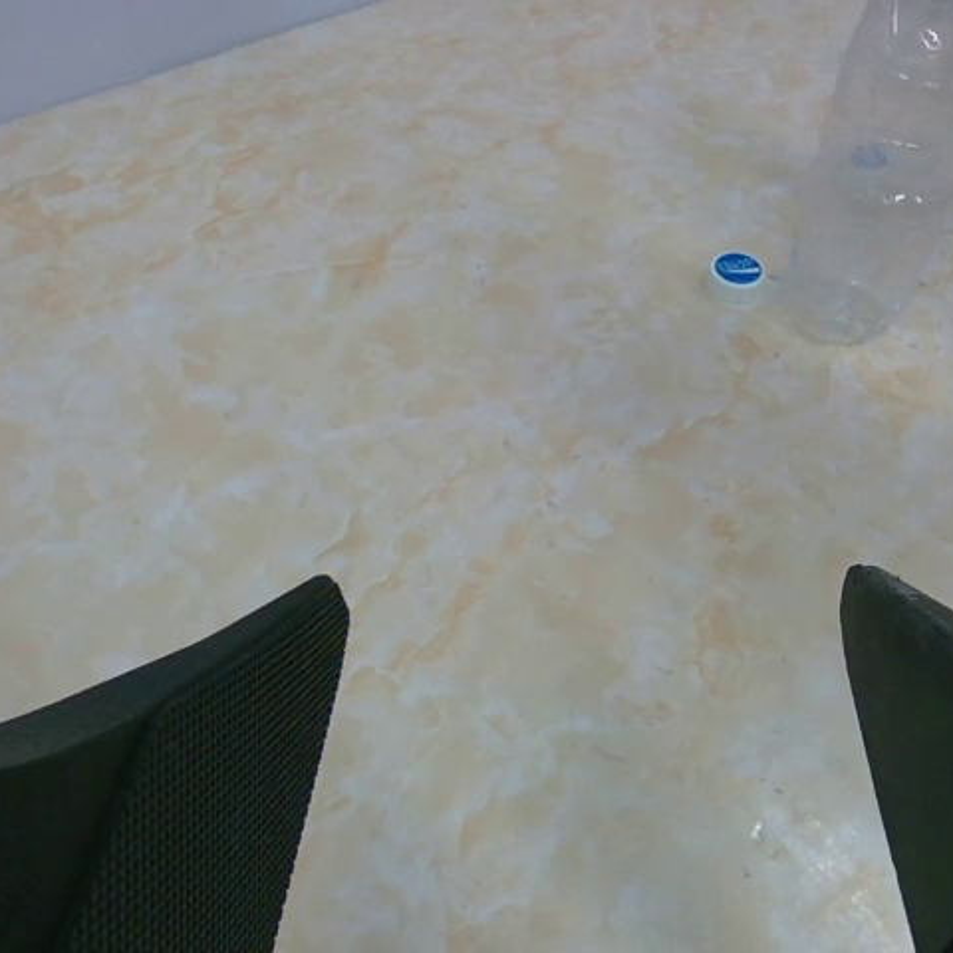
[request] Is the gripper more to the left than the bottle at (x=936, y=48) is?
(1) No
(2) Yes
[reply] 2
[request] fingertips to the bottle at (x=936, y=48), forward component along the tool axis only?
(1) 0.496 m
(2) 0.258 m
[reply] 2
